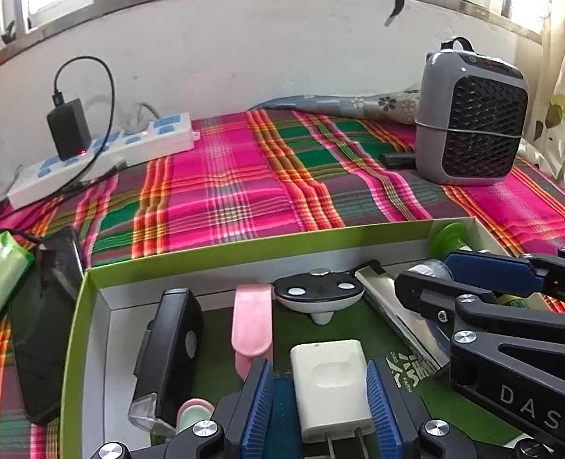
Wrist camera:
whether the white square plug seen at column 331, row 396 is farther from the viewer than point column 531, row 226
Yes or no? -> no
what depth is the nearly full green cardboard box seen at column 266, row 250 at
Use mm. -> Roughly 165 mm.
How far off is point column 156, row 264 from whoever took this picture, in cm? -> About 15.5 cm from the camera.
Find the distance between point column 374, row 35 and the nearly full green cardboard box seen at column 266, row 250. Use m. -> roughly 0.430 m
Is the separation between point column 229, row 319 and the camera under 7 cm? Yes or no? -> no
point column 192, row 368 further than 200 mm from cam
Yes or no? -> no
